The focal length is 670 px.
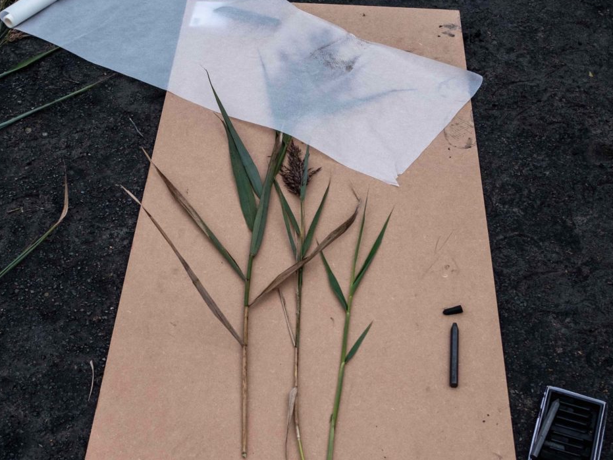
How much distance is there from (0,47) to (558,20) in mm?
1673

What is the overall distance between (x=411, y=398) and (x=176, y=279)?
0.57 m

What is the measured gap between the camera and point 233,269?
1.50 metres

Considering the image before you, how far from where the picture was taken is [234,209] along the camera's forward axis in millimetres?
1613

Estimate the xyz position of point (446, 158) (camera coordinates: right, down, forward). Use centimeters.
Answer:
(35, -18, 173)

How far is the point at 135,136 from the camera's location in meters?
1.73

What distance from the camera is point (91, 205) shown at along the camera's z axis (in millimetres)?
1602

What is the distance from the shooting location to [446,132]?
1.78 metres

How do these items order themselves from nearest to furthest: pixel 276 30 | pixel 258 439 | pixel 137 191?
pixel 258 439 < pixel 137 191 < pixel 276 30

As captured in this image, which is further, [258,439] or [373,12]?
[373,12]

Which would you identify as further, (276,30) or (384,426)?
(276,30)

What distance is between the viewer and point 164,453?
4.19 feet

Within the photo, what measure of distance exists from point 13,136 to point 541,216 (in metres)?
1.35

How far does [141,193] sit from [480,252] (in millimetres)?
825

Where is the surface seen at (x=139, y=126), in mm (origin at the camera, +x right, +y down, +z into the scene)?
(-442, -275, 1752)

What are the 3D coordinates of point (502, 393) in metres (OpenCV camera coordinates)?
(0.40, 0.33, 1.40)

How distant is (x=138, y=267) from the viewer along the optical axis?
151 centimetres

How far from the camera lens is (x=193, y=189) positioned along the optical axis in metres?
1.64

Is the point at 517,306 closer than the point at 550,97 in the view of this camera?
Yes

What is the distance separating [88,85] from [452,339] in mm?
1164

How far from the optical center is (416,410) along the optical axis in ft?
4.47

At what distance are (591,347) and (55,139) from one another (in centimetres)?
137

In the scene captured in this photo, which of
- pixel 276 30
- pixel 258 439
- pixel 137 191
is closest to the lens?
pixel 258 439
